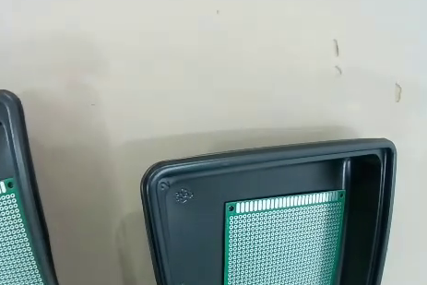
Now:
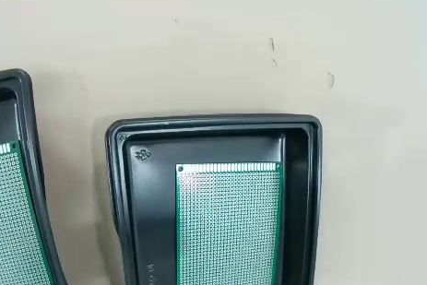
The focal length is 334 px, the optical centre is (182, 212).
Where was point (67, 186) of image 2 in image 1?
[82, 232]
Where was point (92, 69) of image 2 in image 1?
[109, 78]
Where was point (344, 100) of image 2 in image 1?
[413, 114]
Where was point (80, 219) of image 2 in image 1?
[100, 271]
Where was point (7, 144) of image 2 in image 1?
[1, 182]
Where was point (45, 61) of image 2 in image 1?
[44, 68]
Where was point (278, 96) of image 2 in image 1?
[344, 110]
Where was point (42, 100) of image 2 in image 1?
[43, 122]
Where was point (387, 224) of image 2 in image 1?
out of view
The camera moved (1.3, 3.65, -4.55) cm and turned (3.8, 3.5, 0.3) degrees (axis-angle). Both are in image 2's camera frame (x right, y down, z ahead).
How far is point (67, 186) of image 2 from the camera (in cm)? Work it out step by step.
Same point in image 1: (82, 232)
Lens distortion: small
Without the rotation = (82, 232) rotated by (-3.8, -3.5, -0.3) degrees = (59, 256)
Disparity in y = 256 - 186 = 70 px
Pixels from centre = 256 - 212 = 44 px
Depth = (focal length * move down - pixels from centre * move ahead) / disparity = (334 * 3.65 - 44 * (-4.55)) / 70 = (1219.1 - (-200.2)) / 70 = 1419.3 / 70 = 20.3 cm
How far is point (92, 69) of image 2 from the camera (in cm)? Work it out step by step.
Same point in image 1: (109, 78)
Lens distortion: too large to triangulate
Depth ≈ 18.7 cm
